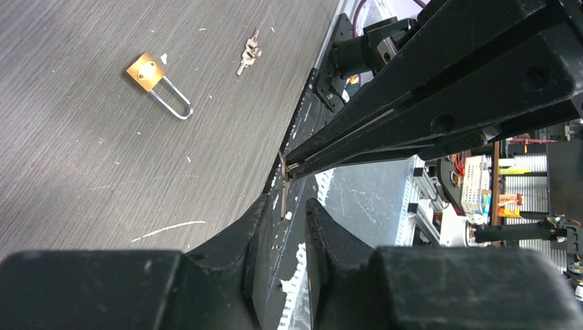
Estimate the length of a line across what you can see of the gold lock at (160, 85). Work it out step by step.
Actual size ≈ 7.3 cm
Edges: (136, 61), (191, 116)
Size in the image = √((191 - 136)² + (116 - 61)²) = 78 px
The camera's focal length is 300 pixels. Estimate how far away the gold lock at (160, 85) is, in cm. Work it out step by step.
Distance from the camera = focal length · actual size / size in the image = 300 · 7.3 / 78 = 28.1 cm
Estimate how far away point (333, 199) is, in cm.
53.2
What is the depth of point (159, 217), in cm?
29.5
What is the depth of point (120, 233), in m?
0.268
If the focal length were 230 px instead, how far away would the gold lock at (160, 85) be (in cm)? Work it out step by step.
Distance from the camera = focal length · actual size / size in the image = 230 · 7.3 / 78 = 21.5 cm
